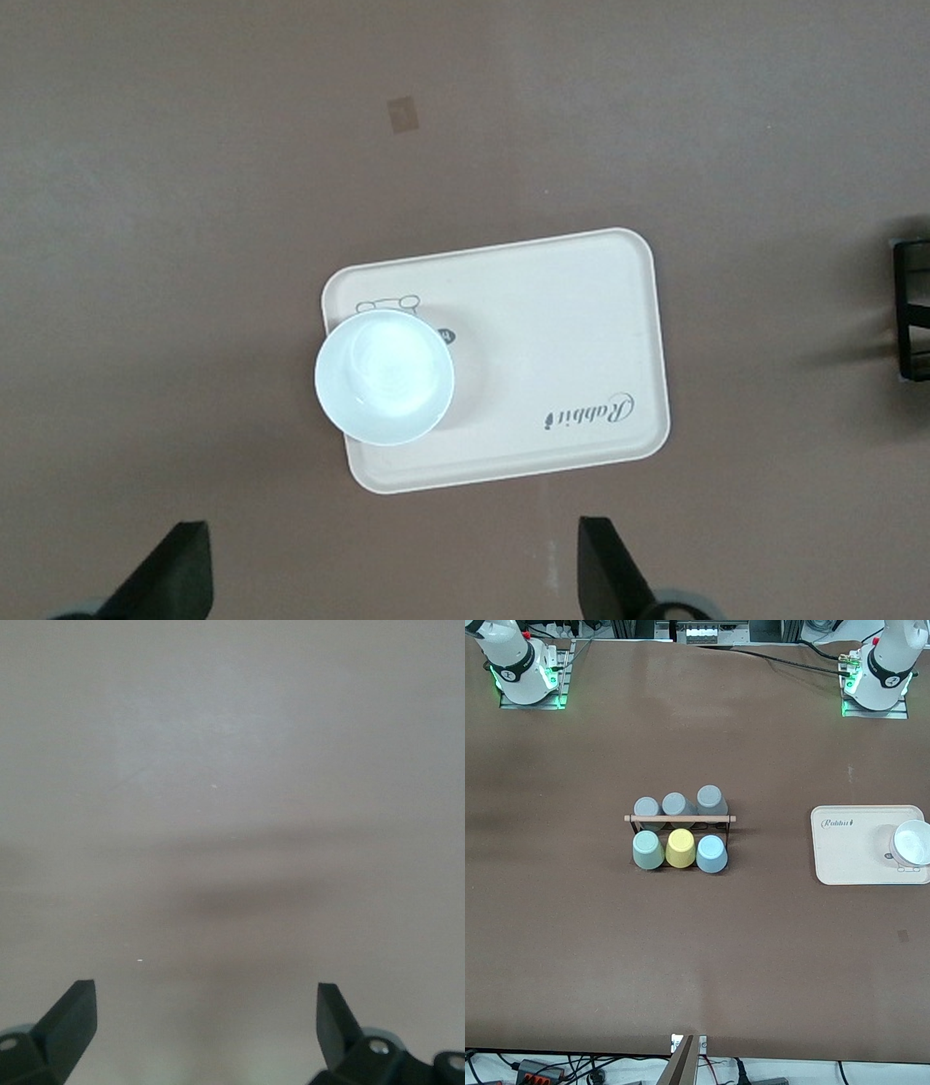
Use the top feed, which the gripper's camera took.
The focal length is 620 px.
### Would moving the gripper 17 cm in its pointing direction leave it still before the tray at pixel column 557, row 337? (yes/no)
yes

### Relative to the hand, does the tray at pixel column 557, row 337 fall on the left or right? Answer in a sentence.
With respect to the fingers, the tray at pixel column 557, row 337 is located on the right.

